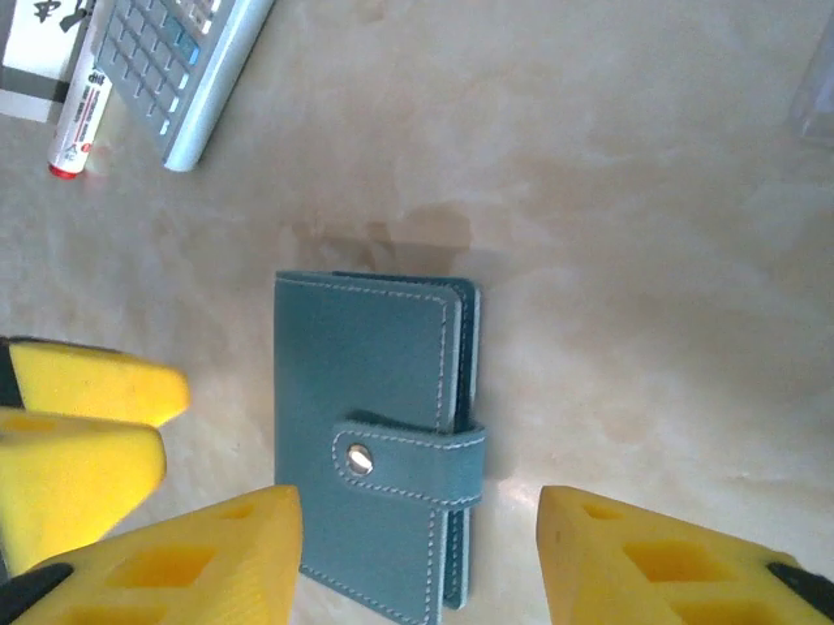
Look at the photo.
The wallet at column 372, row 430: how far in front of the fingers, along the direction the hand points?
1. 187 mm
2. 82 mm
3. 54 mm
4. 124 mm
3
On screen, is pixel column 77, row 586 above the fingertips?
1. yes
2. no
2
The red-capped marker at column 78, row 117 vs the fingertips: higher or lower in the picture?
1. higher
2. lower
1
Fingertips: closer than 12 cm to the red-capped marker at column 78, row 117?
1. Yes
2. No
2
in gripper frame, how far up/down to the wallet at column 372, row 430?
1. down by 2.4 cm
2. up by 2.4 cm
1
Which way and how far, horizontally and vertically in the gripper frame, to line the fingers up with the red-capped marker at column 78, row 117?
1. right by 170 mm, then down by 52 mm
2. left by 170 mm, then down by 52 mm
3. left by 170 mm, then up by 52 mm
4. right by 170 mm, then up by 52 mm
3
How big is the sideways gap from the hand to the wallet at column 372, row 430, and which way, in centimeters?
left by 1.4 cm
